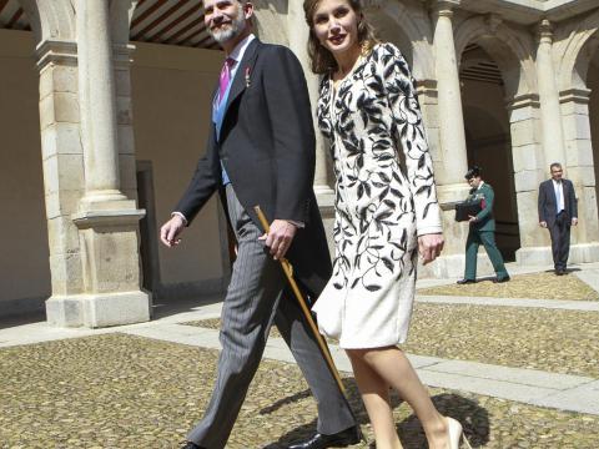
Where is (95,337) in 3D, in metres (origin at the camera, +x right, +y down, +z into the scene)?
(-1.97, 1.09, 6.56)

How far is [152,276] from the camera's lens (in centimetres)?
1213

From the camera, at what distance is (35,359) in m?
5.45

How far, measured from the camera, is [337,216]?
2312 mm

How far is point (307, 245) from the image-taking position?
2551 mm

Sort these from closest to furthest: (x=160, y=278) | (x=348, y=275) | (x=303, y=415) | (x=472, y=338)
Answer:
1. (x=348, y=275)
2. (x=303, y=415)
3. (x=472, y=338)
4. (x=160, y=278)

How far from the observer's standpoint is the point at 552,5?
1328cm

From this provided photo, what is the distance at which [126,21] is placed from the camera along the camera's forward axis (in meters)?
8.14

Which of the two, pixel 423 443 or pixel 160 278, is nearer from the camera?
pixel 423 443

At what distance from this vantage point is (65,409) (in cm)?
365

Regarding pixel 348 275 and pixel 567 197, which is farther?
pixel 567 197

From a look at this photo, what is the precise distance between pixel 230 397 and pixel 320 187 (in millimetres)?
7496

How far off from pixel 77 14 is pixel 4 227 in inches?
178

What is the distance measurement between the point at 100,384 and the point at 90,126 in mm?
4039

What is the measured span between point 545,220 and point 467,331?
17.3 feet

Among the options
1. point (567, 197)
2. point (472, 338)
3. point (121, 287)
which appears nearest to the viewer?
point (472, 338)

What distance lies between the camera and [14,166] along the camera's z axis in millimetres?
10971

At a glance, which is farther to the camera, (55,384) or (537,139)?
(537,139)

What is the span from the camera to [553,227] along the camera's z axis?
10.0 meters

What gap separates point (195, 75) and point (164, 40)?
856 millimetres

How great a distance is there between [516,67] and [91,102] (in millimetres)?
9134

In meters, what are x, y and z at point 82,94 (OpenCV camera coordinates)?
(-2.43, -1.46, 7.63)

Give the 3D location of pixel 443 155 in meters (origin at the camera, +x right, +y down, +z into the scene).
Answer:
(2.45, -1.18, 11.75)
